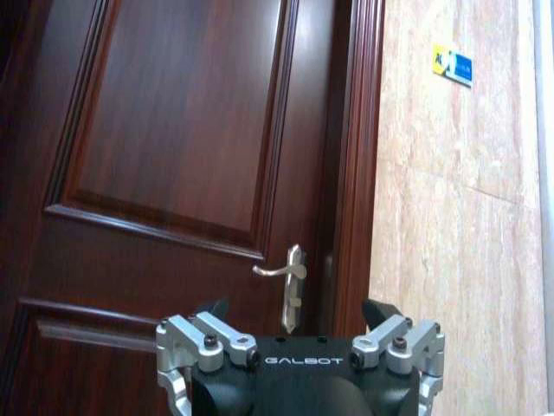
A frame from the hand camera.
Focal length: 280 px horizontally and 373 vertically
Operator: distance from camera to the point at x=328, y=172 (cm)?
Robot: It's roughly 67.7 cm from the lens.
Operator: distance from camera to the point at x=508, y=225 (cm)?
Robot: It's roughly 69.2 cm from the lens.
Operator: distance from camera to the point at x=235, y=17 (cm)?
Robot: It's roughly 70.3 cm from the lens.
